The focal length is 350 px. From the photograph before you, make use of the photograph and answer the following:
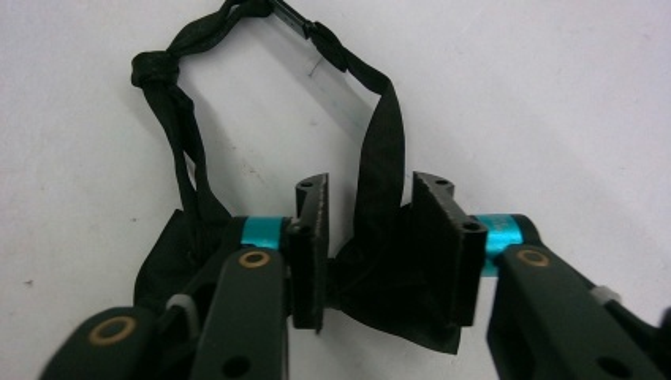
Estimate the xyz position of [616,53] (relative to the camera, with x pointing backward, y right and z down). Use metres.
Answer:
(-0.131, 0.108, -0.052)

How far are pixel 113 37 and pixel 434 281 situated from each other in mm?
139

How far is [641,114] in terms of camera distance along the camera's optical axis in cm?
12.8

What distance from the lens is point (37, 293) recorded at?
11.2 cm

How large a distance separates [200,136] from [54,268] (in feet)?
0.21

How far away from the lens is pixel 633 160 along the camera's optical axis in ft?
0.41

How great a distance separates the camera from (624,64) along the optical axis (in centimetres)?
13.0

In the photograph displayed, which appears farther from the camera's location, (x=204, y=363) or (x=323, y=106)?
(x=323, y=106)

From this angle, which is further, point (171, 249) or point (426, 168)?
point (426, 168)

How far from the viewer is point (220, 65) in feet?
0.41

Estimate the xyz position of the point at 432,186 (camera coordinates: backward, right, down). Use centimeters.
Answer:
(-8.6, 2.4, -0.1)

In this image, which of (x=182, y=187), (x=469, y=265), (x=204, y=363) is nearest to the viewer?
(x=204, y=363)

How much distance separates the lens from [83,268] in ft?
0.37

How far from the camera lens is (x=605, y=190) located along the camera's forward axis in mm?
123

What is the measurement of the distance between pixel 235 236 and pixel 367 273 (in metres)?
0.04

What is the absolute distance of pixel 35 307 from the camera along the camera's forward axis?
112 mm

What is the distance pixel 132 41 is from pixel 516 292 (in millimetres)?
145
